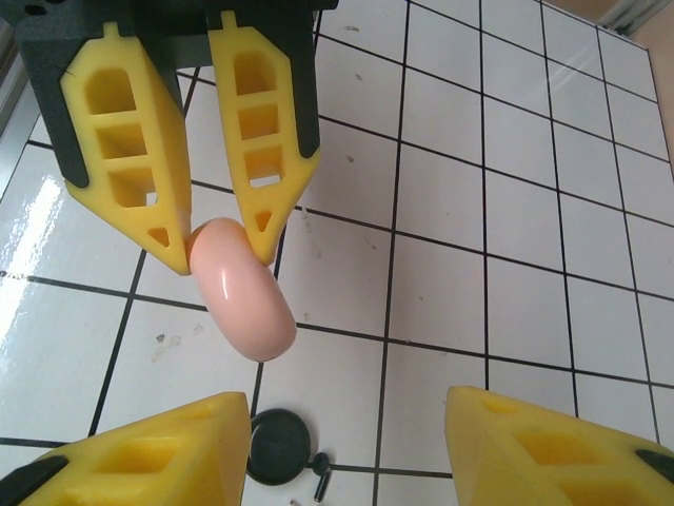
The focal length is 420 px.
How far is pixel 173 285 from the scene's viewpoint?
0.308 m

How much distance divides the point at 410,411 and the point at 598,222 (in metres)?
0.325

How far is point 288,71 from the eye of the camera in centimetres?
10.8

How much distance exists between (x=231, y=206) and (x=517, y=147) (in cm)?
33.1

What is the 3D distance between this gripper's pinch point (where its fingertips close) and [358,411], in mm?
246

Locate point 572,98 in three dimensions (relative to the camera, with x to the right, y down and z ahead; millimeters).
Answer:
(304, -204, 531)

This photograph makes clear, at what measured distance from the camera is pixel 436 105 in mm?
449

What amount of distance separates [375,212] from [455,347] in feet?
0.460

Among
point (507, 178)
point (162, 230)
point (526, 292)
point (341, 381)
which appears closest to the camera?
point (162, 230)

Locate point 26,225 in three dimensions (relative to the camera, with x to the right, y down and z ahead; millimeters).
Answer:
(-217, -23, 288)

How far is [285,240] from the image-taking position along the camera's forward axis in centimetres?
34.7

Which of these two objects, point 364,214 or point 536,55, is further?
point 536,55

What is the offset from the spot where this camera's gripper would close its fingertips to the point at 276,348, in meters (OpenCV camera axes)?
(-0.020, -0.008, 0.030)

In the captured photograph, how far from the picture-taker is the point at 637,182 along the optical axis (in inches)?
20.54

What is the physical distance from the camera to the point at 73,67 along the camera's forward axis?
97 millimetres

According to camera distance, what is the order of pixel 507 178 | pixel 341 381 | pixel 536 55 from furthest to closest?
pixel 536 55 → pixel 507 178 → pixel 341 381

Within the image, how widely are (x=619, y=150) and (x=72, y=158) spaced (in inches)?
24.29

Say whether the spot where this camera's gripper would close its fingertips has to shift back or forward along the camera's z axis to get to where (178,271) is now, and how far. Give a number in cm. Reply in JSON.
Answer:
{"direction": "forward", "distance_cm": 2.8}

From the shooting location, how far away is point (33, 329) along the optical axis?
271 millimetres

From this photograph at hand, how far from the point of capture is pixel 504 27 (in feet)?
1.742

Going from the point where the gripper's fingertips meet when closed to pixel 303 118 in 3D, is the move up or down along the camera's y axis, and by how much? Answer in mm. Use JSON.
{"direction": "up", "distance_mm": 72}

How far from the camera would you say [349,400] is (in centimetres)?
32.4

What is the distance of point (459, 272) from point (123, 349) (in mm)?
289

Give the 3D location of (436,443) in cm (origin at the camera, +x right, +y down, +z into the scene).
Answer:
(8.1, 15.1, 33.6)

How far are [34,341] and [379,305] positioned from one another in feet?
0.823

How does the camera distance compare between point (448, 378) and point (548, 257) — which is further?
point (548, 257)
